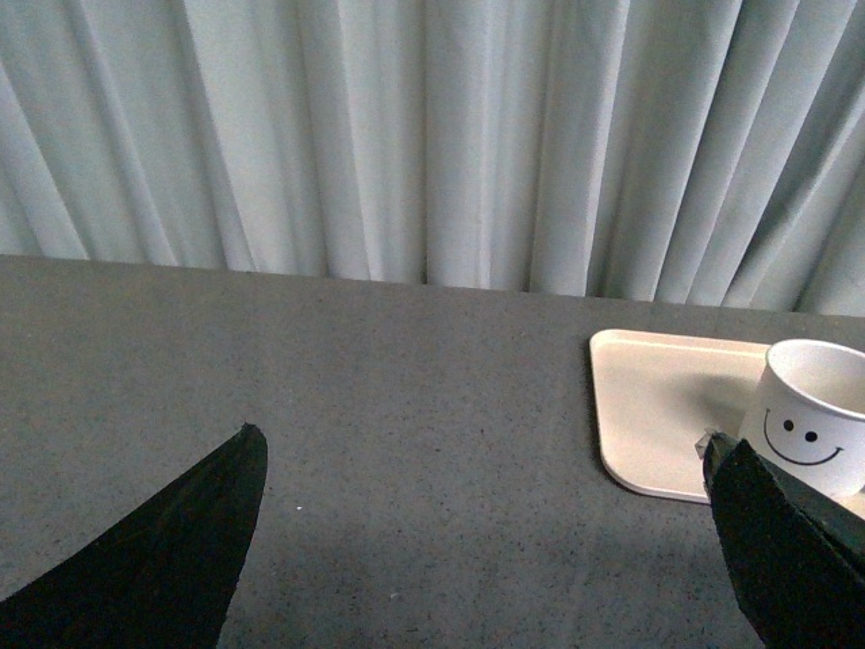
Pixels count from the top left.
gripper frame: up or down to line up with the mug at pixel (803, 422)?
It's down in the gripper's frame.
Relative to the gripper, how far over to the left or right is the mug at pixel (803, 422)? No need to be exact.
I'd say 24cm right.
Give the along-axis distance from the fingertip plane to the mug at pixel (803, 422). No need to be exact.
Estimated 20cm.
